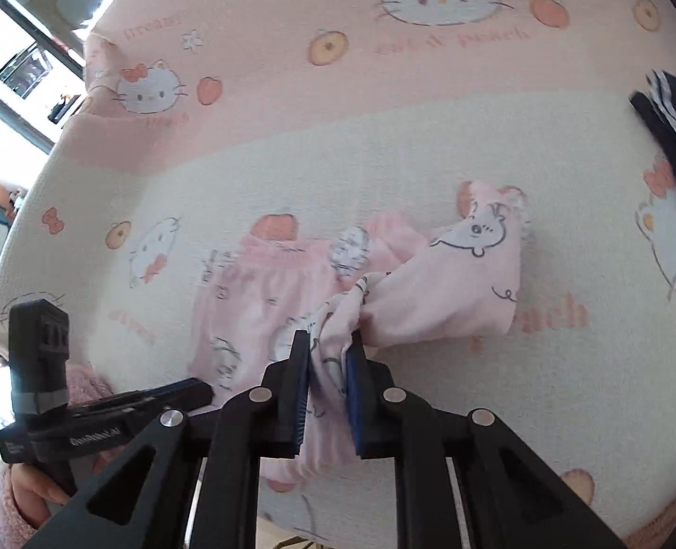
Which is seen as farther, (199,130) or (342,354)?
(199,130)

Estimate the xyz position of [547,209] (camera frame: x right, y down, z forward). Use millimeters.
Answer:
(125, -38, 136)

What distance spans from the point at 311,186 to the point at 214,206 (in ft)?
0.399

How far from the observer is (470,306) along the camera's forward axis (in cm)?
10.9

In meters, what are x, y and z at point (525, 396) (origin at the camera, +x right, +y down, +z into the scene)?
(0.092, 0.059, 0.110)

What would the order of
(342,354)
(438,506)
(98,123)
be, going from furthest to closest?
(98,123), (342,354), (438,506)

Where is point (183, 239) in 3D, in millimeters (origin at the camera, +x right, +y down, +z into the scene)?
(-170, -39, 287)

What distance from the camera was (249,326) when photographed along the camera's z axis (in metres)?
0.184

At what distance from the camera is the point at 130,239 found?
37.1 cm

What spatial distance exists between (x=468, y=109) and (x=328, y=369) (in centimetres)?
21.6

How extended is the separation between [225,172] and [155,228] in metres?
0.139

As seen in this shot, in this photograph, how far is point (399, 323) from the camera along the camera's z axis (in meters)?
0.115

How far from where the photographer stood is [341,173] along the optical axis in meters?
0.218

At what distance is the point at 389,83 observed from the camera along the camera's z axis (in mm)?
238

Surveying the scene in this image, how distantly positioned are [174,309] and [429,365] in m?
0.231

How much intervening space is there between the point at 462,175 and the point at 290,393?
0.166 m

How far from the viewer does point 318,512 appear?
12.9 cm

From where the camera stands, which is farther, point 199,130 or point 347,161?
point 199,130

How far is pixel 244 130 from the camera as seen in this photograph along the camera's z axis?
32.1 cm

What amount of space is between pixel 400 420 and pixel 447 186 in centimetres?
15.2

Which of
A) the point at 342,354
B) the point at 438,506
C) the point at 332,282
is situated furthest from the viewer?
the point at 332,282

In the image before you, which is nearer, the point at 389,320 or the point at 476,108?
the point at 389,320

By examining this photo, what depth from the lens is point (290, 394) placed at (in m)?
0.079
